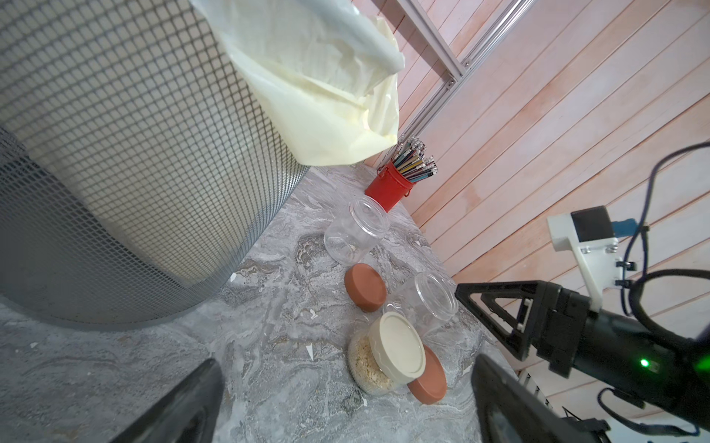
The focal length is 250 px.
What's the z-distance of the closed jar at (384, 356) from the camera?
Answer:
28.7 centimetres.
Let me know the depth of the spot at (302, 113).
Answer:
10.7 centimetres.
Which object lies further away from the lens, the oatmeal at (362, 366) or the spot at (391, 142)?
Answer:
The oatmeal at (362, 366).
